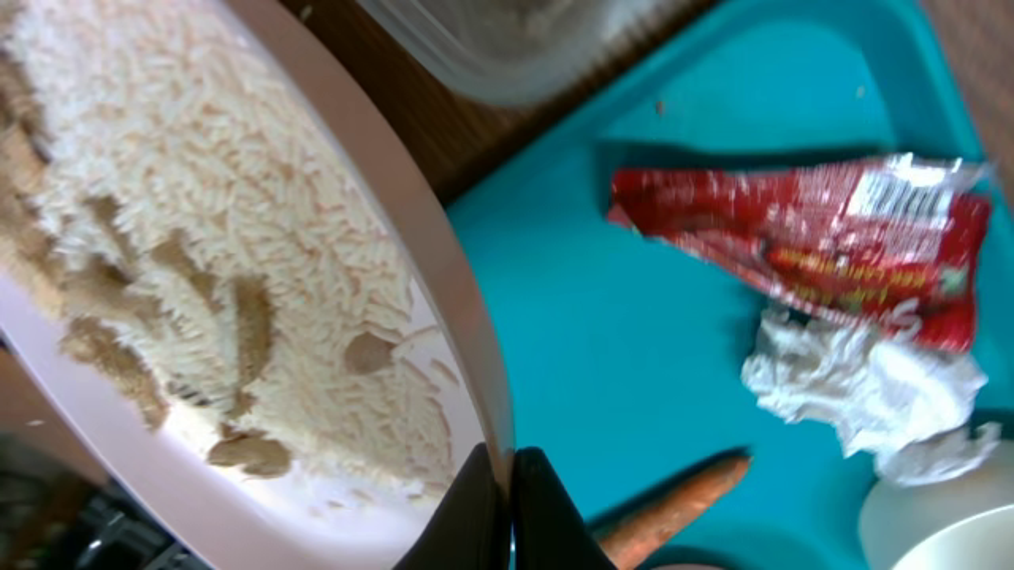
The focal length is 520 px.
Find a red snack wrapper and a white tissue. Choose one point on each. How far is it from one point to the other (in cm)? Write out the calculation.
Red snack wrapper: at (850, 236), depth ≈ 19.8 cm
White tissue: at (892, 390), depth ≈ 19.7 cm
Offset across the image ≈ 6.2 cm
Depth offset = 19.8 − 19.7 = 0.1 cm
Distance = √(offset across the image² + depth offset²) = √(6.2² + 0.1²) = 6.2 cm
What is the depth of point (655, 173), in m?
0.201
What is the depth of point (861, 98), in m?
0.186
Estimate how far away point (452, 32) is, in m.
0.190
